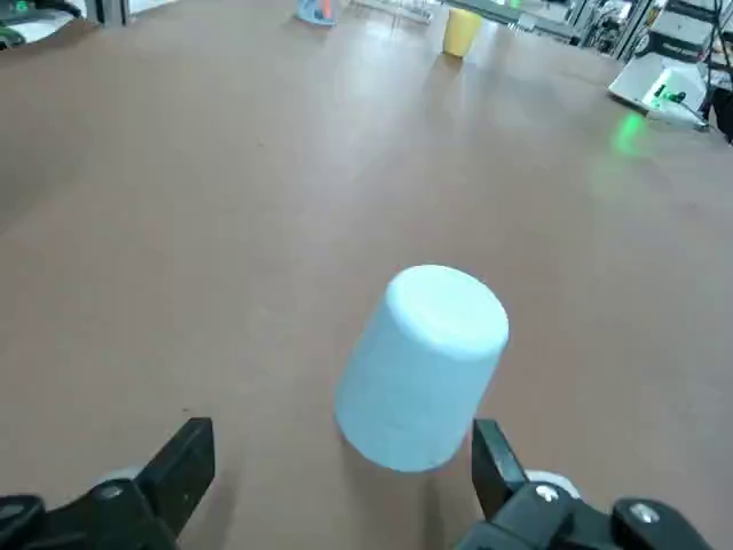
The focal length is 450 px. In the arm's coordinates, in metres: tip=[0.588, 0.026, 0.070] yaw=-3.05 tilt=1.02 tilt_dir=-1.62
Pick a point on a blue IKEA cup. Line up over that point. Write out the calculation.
Blue IKEA cup: at (424, 367)
Spot straight below the gripper: (318, 508)
Gap right in the image ≈ 0.033 m
Gap up in the image ≈ 0.034 m
Image right, in the arm's axes = (cos(yaw), sin(yaw)) = (cos(-3.05), sin(-3.05)) = (-0.996, -0.091)
Image up, in the arm's axes = (-sin(yaw), cos(yaw)) = (0.091, -0.996)
Move = gap right × image right + gap up × image up = 0.033 × (-0.996, -0.091) + 0.034 × (0.091, -0.996) = (-0.030, -0.037) m
Goal = tip + move = (0.588, 0.026) + (-0.030, -0.037) = (0.558, -0.011) m
Length of the move = √((-0.030)² + (-0.037)²) = 0.048 m
Lined up before the move (within 0.02 m)? 0.048 ≥ 0.02, so no
